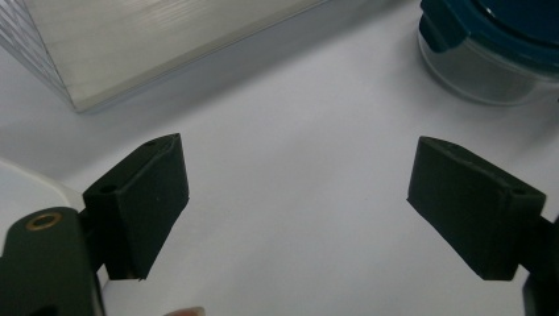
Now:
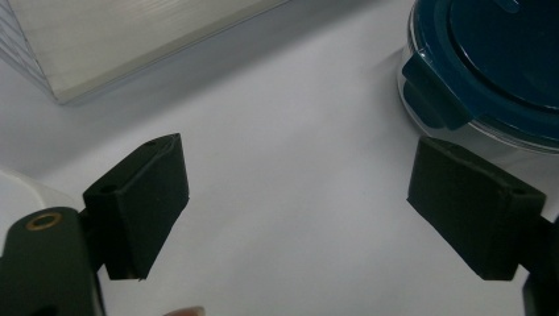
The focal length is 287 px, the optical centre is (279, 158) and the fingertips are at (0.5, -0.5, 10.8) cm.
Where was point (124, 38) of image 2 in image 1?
[140, 51]
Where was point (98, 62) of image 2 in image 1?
[114, 73]
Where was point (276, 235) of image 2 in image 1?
[279, 237]
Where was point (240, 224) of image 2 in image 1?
[244, 227]
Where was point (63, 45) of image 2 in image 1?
[82, 57]
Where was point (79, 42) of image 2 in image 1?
[97, 54]
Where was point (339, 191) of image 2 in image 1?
[344, 192]
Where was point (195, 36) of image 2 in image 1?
[207, 47]
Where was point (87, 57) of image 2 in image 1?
[104, 68]
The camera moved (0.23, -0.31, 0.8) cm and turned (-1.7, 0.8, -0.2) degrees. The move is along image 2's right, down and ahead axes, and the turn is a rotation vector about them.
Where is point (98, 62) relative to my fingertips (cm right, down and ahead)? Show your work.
Same point in image 1: (114, 73)
Lens distortion: small
Corrected for the turn = (114, 73) rotated by (1.7, -0.8, 0.2) degrees = (107, 62)
Parallax in x = 107 - 98 = 9 px, too small to triangulate
Depth ≈ 21.4 cm
Right of the camera ≈ -13.7 cm
Down from the camera ≈ -7.2 cm
From the fingertips = (right, down, depth) - fingertips = (-13.7, -7.2, 21.4) - (0.5, -0.5, 10.8) = (-14.2, -6.7, 10.6) cm
Would closing now pinch that exact spot? no
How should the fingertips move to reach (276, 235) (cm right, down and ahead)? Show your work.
Same point in image 1: (279, 237)
Lens distortion: small
Corrected for the turn = (279, 237) rotated by (1.7, -0.8, 0.2) degrees = (275, 228)
Parallax in y = 228 - 235 = -7 px, too small to triangulate
Depth ≈ 18.6 cm
Right of the camera = (x - centre x) · depth / focal length = (276 - 279) · 18.6 / 287 = -0.2 cm
Down from the camera = (y - centre y) · depth / focal length = (235 - 158) · 18.6 / 287 = 5.0 cm
From the fingertips = (right, down, depth) - fingertips = (-0.2, 5.0, 18.6) - (0.5, -0.5, 10.8) = (-0.7, 5.5, 7.8) cm
Would closing now pinch that exact spot? no
